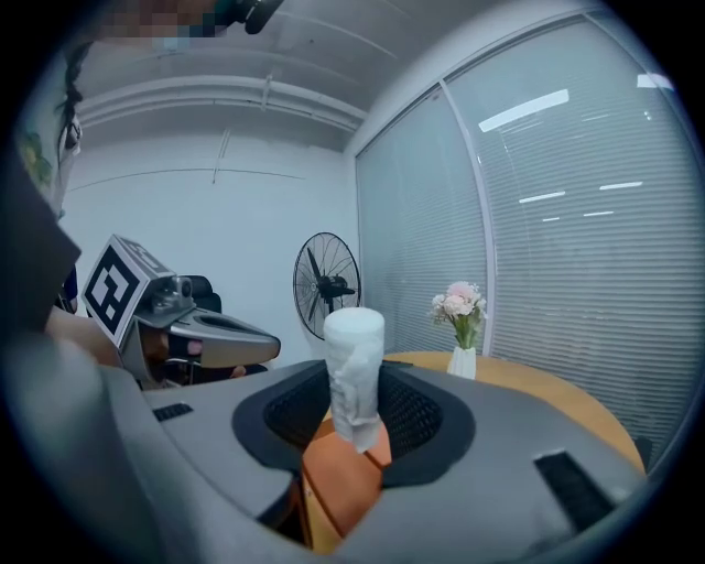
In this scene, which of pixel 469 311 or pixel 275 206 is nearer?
pixel 469 311

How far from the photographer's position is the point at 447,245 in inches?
31.98

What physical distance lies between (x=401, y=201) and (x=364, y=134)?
1008mm

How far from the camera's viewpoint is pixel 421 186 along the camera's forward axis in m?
0.923

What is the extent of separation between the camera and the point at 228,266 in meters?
1.274

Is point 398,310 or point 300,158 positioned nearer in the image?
point 398,310

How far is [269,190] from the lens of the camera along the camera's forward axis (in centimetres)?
142.1

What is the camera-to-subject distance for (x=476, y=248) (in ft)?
2.227

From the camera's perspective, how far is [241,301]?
132.9cm

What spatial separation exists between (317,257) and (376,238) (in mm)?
509

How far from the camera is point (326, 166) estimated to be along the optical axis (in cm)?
169.3

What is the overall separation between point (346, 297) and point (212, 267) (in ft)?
3.990

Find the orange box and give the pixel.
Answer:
(343, 486)

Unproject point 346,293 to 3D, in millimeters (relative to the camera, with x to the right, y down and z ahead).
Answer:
(-35, 82, 1005)

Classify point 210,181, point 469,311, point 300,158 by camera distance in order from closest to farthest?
1. point 469,311
2. point 210,181
3. point 300,158

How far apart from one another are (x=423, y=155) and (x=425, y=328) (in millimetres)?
1105

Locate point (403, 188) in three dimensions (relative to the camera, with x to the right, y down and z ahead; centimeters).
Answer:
(36.3, -64.3, 105.4)

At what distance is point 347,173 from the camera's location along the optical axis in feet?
5.577
